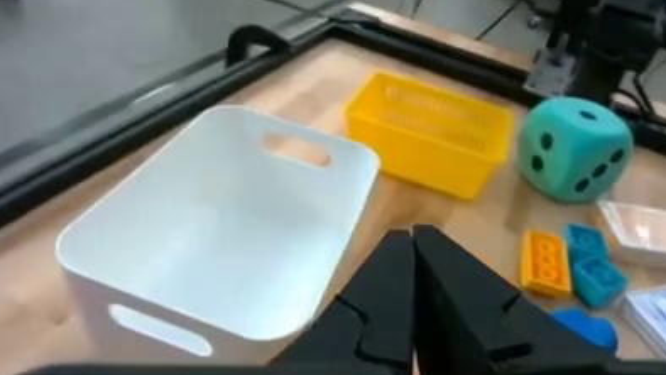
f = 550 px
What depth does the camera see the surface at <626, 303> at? 419 millimetres
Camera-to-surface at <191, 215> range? 429 millimetres
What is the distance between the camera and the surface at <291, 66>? 697 millimetres
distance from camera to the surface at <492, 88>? 729 millimetres
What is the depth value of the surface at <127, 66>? 2592 millimetres
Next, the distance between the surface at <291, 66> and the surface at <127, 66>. 2145 millimetres
